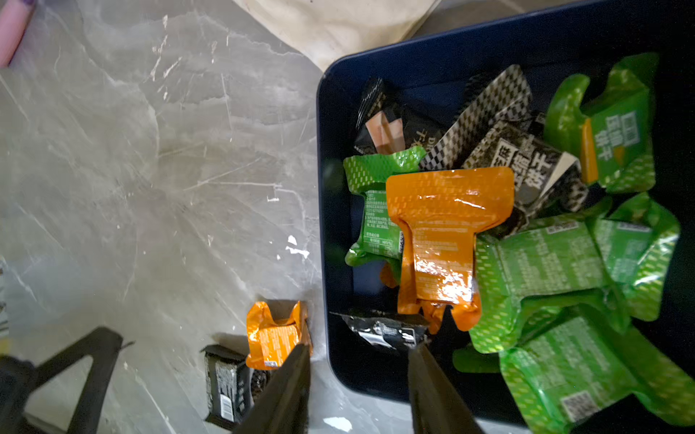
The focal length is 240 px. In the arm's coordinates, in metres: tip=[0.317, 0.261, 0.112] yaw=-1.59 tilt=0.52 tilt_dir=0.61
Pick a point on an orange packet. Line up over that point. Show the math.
Orange packet: pixel (273, 336)
Where the gripper would land: (393, 286)
Offset right in the image ≈ -0.104 m
Offset up in the image ≈ -0.053 m
Image right, in the arm's axes = (cos(yaw), sin(yaw)) = (cos(-1.59), sin(-1.59)) = (-0.019, -1.000)
Image up, in the arm's axes = (-sin(yaw), cos(yaw)) = (1.000, -0.019)
Move = offset right × image right + offset up × image up = -0.104 × (-0.019, -1.000) + (-0.053) × (1.000, -0.019) = (-0.051, 0.105) m
New position = tip + move = (0.317, 0.261) + (-0.051, 0.105) = (0.266, 0.366) m
Length of the move = √((-0.051)² + 0.105²) = 0.117 m
Lined up already (within 0.02 m)? 0.117 ≥ 0.02, so no
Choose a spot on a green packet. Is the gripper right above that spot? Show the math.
Green packet: pixel (377, 245)
Where the gripper would land: (393, 286)
Offset right in the image ≈ -0.010 m
Offset up in the image ≈ 0.029 m
Image right, in the arm's axes = (cos(yaw), sin(yaw)) = (cos(-1.59), sin(-1.59)) = (-0.019, -1.000)
Image up, in the arm's axes = (-sin(yaw), cos(yaw)) = (1.000, -0.019)
Move = offset right × image right + offset up × image up = -0.010 × (-0.019, -1.000) + 0.029 × (1.000, -0.019) = (0.029, 0.009) m
New position = tip + move = (0.317, 0.261) + (0.029, 0.009) = (0.346, 0.270) m
Length of the move = √(0.029² + 0.009²) = 0.030 m
Lined up (within 0.02 m)? 0.030 ≥ 0.02, so no
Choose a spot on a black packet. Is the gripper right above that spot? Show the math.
Black packet: pixel (394, 332)
Where the gripper would land: (393, 286)
Offset right in the image ≈ 0.008 m
Offset up in the image ≈ -0.011 m
Image right, in the arm's axes = (cos(yaw), sin(yaw)) = (cos(-1.59), sin(-1.59)) = (-0.019, -1.000)
Image up, in the arm's axes = (-sin(yaw), cos(yaw)) = (1.000, -0.019)
Move = offset right × image right + offset up × image up = 0.008 × (-0.019, -1.000) + (-0.011) × (1.000, -0.019) = (-0.011, -0.008) m
New position = tip + move = (0.317, 0.261) + (-0.011, -0.008) = (0.306, 0.253) m
Length of the move = √((-0.011)² + (-0.008)²) = 0.014 m
Lined up (within 0.02 m)? 0.014 < 0.02, so yes
